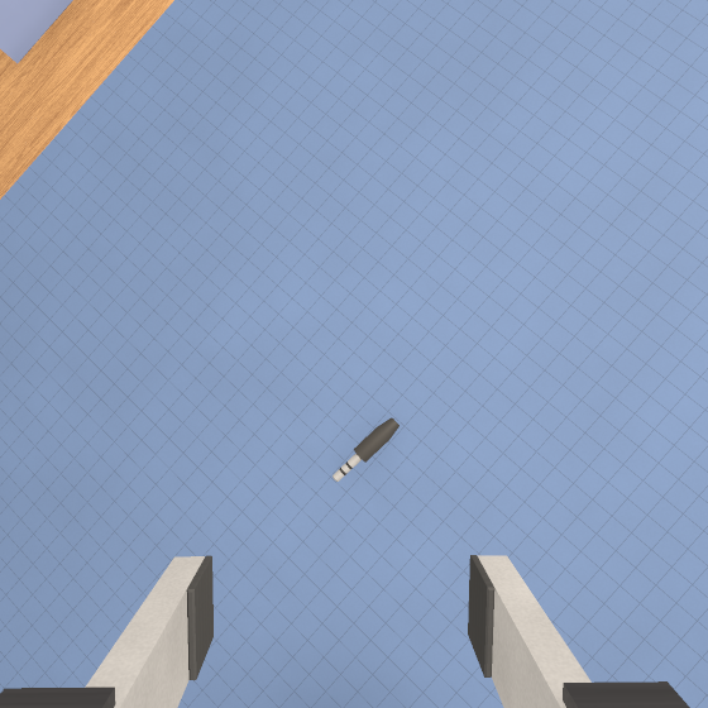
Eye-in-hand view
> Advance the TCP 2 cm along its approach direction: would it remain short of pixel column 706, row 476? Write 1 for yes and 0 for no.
1
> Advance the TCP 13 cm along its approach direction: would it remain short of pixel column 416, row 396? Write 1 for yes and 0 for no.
0
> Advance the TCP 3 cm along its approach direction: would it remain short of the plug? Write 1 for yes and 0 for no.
1
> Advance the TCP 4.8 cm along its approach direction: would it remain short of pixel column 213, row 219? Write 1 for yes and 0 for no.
1
